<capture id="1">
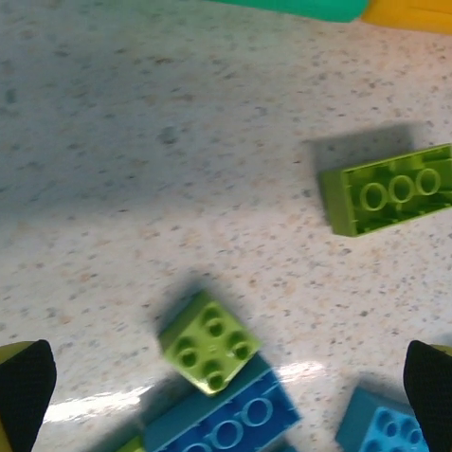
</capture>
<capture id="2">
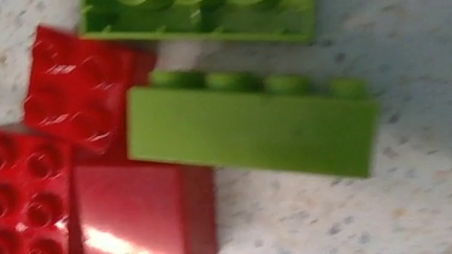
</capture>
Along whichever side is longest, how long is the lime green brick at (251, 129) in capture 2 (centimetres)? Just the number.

6.3

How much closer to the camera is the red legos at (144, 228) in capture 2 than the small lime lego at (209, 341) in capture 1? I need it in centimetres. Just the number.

2.2

